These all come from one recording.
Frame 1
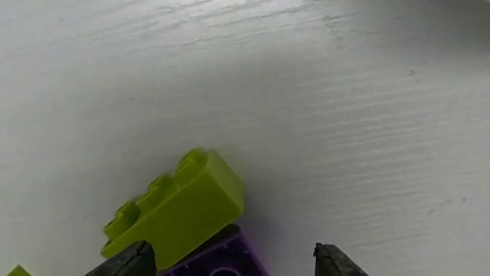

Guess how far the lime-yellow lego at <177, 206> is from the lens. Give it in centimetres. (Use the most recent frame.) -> Looks like 16.6cm.
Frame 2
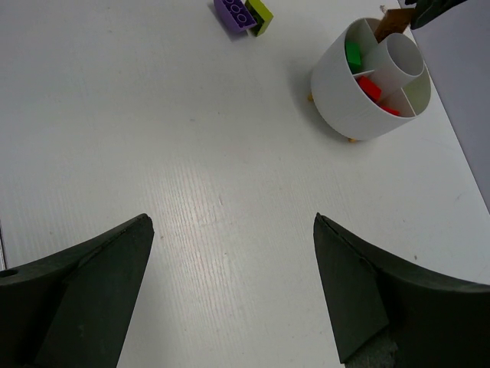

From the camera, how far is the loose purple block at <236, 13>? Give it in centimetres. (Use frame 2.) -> 40.5cm from the camera.
